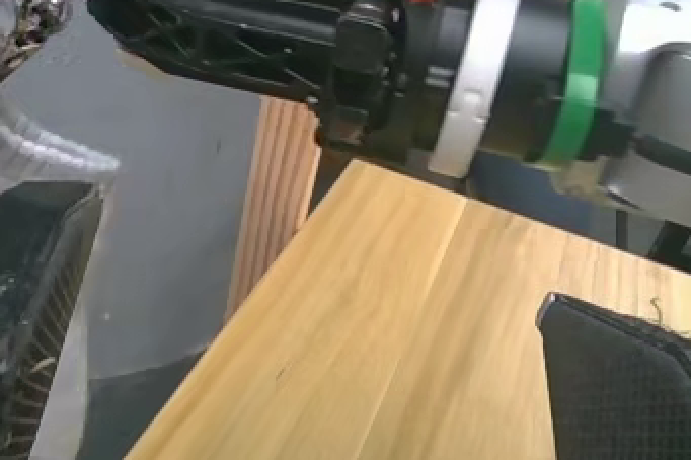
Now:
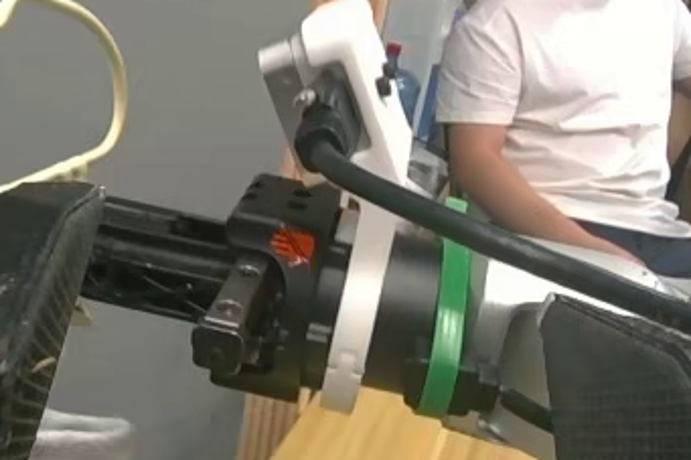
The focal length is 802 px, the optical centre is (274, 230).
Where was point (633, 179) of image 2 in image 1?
hidden
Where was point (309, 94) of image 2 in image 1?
moved
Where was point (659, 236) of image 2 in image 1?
hidden
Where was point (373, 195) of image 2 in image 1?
moved
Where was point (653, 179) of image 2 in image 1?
hidden
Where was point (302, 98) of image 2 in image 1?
moved
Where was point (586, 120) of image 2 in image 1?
out of view
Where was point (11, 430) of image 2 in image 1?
on the gripper
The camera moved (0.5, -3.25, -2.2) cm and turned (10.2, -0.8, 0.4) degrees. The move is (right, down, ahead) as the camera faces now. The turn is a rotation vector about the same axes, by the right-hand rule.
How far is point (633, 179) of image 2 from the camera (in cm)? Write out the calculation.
Same point in image 1: hidden, so can't triangulate
Depth by eye: about 112.3 cm
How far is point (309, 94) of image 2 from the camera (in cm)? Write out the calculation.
Same point in image 1: it moved, so can't triangulate
Depth by eye: about 20.7 cm
